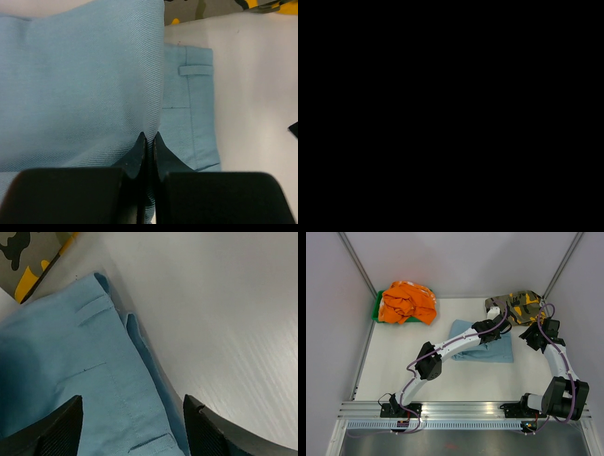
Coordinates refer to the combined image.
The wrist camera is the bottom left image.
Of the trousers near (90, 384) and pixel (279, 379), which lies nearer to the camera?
pixel (279, 379)
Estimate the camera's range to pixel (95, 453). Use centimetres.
29.1 cm
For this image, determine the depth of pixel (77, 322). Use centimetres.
27.3 cm
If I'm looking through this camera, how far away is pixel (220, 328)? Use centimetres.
23.5 cm
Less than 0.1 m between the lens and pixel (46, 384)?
no
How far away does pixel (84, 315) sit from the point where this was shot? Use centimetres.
26.7 cm
